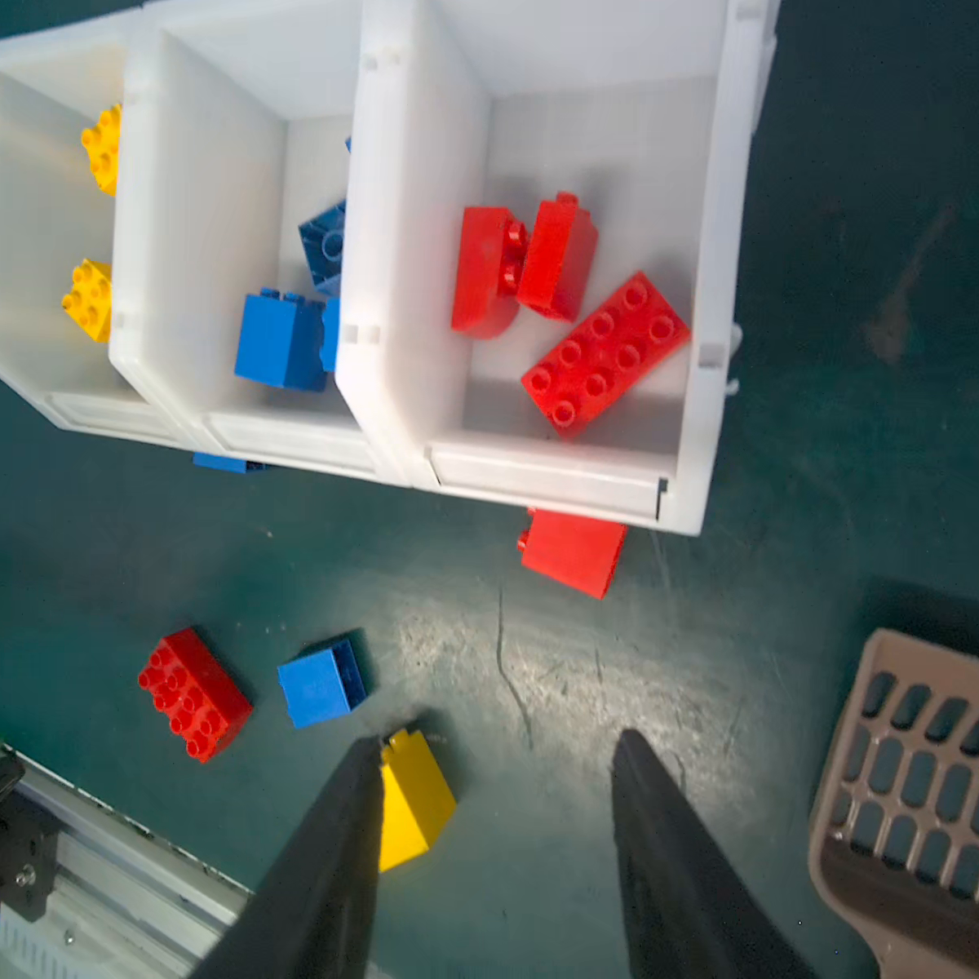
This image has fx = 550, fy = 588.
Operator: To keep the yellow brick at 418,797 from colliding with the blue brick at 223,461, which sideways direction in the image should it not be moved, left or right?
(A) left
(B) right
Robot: (A) left
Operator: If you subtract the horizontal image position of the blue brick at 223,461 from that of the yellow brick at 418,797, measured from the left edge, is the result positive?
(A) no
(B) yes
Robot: (B) yes
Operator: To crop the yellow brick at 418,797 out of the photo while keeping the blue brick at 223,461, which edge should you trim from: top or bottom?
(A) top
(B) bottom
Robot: (B) bottom
